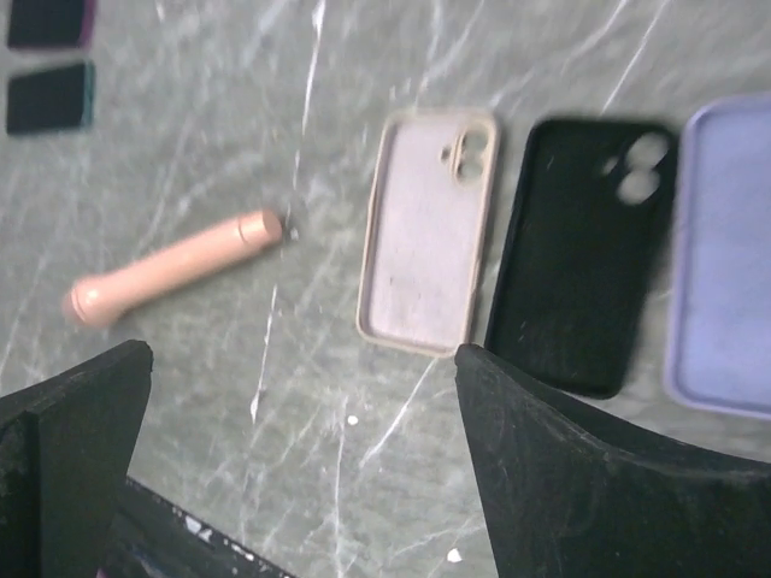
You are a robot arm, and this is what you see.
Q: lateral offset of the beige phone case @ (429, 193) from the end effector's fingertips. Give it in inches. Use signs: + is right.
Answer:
+3.0
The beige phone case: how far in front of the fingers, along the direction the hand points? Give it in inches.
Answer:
7.2
